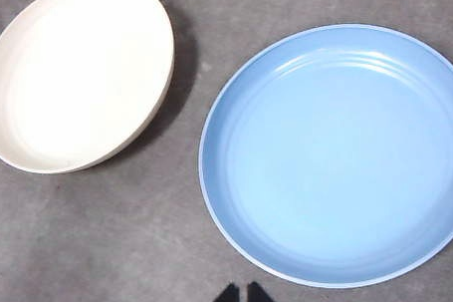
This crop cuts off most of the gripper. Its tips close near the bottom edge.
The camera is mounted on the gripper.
**Question:** In the gripper's camera frame: up or down to point at the white plate at pixel (77, 72)?
**Answer:** up

**Question:** In order to align with the white plate at pixel (77, 72), should the arm translate left or right?
**Answer:** left

**Question:** Along the gripper's forward direction, how far do the fingertips have left to the blue plate at pixel (344, 142)? Round it.
**Answer:** 23 cm

**Question:** How far is it, along the gripper's heading, from the fingertips to the white plate at pixel (77, 72)? Round it.
**Answer:** 34 cm

**Question:** Quick one: lateral offset from the jaws to the blue plate at pixel (344, 142)? Round it.
**Answer:** 8 cm right

